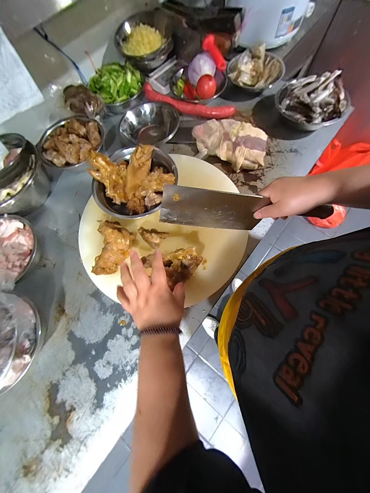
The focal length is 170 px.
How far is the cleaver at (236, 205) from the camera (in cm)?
33.9
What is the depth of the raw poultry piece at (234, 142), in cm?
51.8
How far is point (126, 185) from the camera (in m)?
0.387
